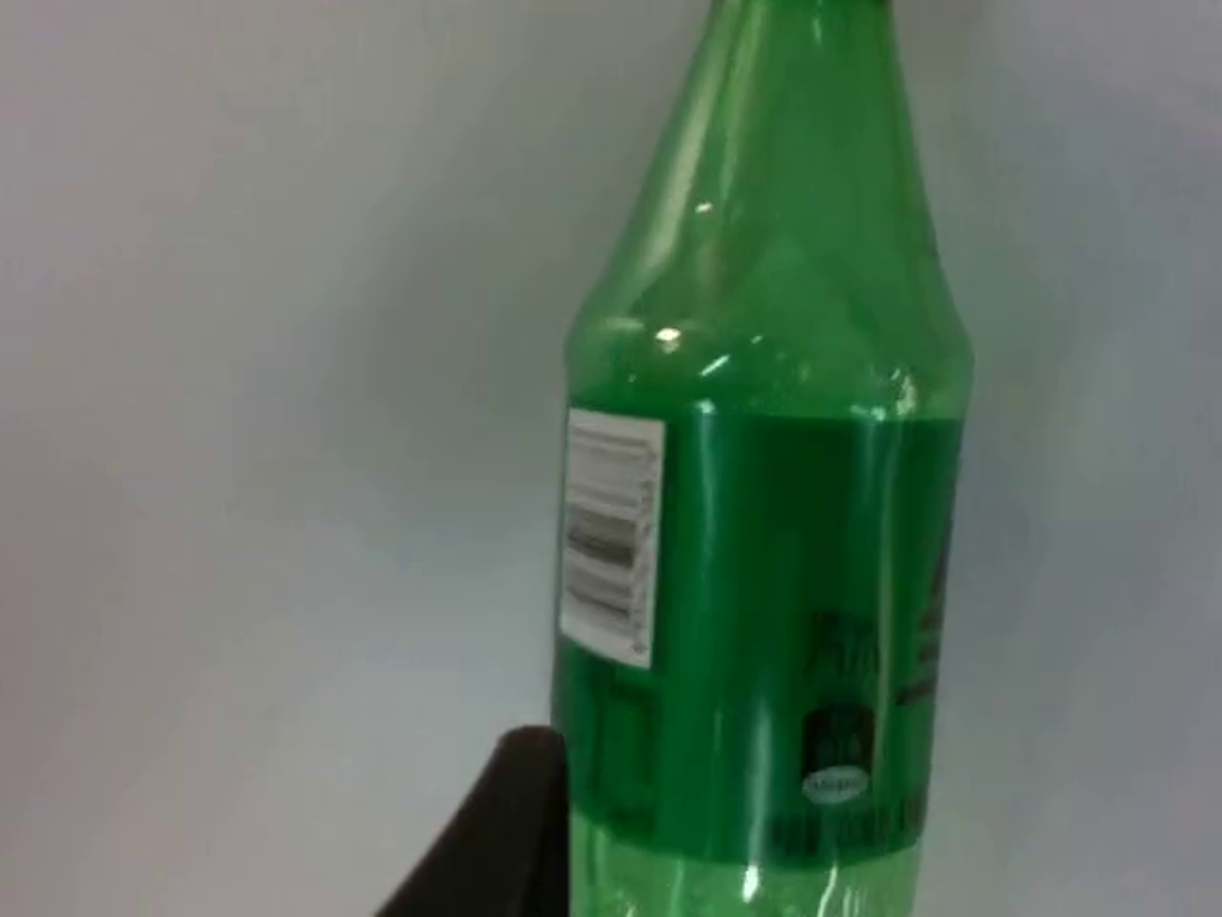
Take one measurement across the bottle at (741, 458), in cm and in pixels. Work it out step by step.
True span ≈ 5.8 cm
Edges: (566, 451), (959, 468)
Span in the image = sqrt((959 - 566)^2 + (468 - 451)^2) = 393 px
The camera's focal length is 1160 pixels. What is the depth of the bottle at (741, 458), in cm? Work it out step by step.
Distance = focal length * true span / span in the image = 1160 * 5.8 / 393 = 17.1 cm
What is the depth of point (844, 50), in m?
0.179
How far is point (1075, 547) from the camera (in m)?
0.220
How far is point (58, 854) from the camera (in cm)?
22.6
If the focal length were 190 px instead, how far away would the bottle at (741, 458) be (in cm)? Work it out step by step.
Distance = focal length * true span / span in the image = 190 * 5.8 / 393 = 2.8 cm
